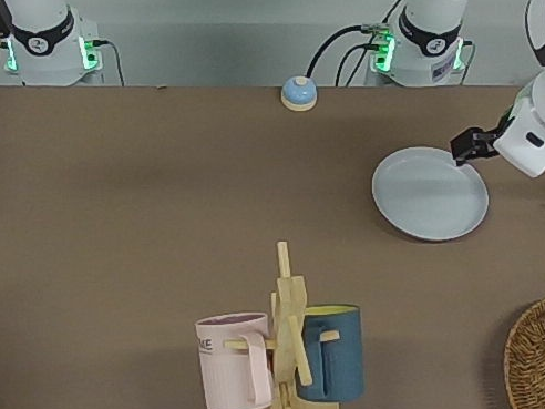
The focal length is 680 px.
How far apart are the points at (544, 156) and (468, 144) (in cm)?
13.0
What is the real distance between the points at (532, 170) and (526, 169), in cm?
0.6
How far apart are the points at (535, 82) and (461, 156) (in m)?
0.17
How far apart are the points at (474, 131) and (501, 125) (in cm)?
3.4
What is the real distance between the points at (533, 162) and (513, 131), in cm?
4.3
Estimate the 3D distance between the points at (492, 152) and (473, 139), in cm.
4.6
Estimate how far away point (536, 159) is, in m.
0.80
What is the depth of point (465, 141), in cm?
92.7
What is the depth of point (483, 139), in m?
0.91
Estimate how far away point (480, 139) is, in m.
0.91
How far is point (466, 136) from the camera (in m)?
0.92
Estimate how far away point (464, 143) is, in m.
0.93
